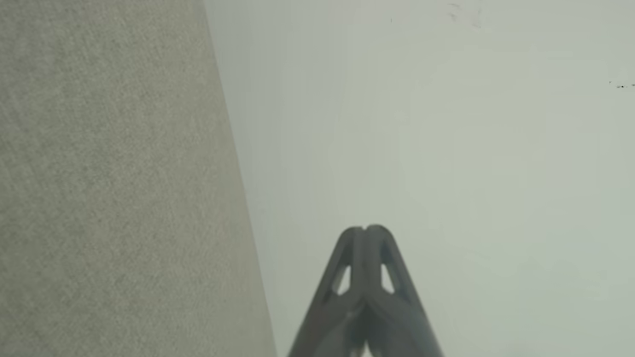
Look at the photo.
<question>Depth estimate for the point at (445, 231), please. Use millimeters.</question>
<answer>~677 millimetres</answer>
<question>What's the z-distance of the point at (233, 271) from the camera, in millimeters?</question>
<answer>~380 millimetres</answer>
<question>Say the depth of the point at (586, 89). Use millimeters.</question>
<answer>~536 millimetres</answer>
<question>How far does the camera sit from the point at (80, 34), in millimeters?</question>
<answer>~208 millimetres</answer>
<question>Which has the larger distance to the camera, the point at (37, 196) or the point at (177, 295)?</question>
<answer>the point at (177, 295)</answer>
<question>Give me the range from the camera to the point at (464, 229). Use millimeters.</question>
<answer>~669 millimetres</answer>
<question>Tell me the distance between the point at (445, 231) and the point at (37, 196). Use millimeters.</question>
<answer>~598 millimetres</answer>
